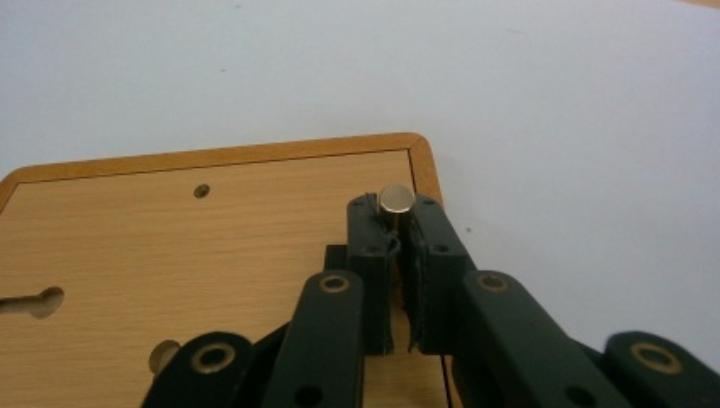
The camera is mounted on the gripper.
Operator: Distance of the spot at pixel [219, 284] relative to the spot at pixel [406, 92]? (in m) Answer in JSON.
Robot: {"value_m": 0.143}
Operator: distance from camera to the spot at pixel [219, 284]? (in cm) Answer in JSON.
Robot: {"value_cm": 9.6}
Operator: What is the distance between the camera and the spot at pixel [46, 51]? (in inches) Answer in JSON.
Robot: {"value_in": 9.0}
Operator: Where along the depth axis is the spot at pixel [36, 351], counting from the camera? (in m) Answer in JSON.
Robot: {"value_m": 0.091}
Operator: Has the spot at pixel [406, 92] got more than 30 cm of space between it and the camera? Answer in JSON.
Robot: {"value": false}
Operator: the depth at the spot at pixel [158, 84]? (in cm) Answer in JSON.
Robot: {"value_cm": 20.9}
